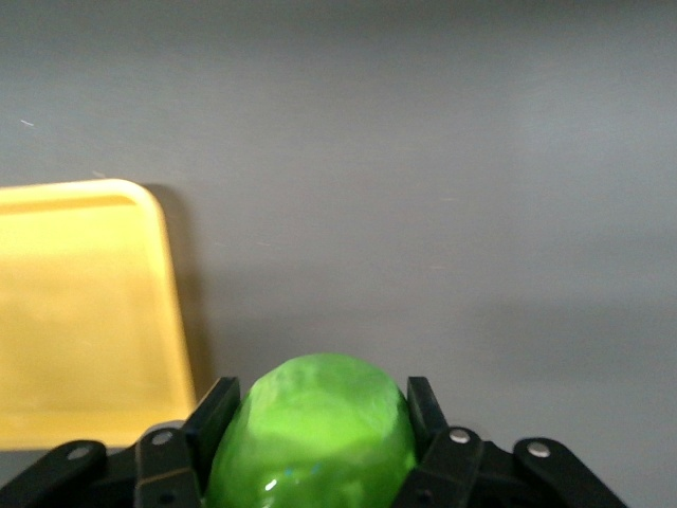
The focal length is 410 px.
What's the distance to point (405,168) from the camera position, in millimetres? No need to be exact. 363
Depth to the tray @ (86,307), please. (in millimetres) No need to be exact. 408
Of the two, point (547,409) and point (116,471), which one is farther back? point (547,409)
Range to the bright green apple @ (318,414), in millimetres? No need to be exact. 117
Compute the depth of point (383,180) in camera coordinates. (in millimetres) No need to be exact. 366
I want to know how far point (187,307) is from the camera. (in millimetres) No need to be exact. 402
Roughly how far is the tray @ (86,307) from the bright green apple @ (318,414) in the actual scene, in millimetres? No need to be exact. 383
